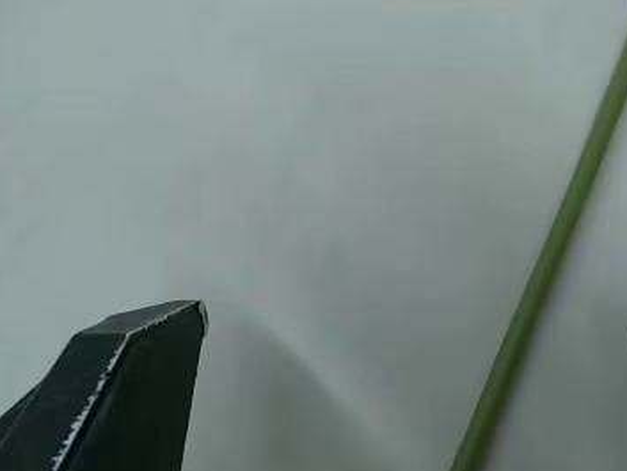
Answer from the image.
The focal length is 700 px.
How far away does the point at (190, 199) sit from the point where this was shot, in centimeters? ~13.4 centimeters.
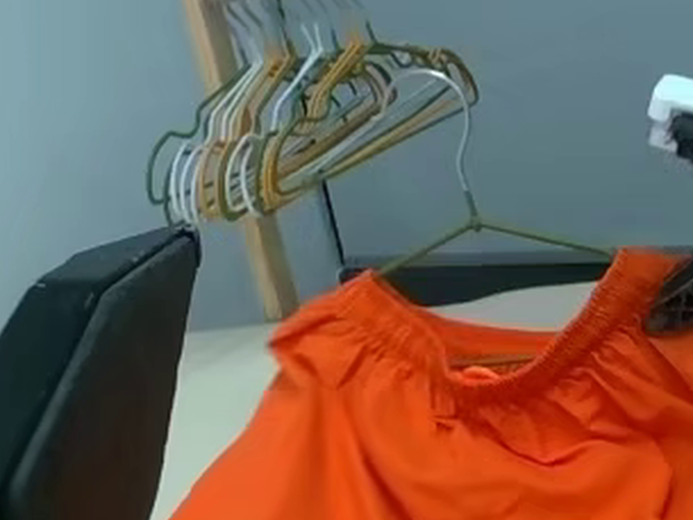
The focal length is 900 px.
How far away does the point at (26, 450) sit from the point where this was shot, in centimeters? ~6.7 centimeters.
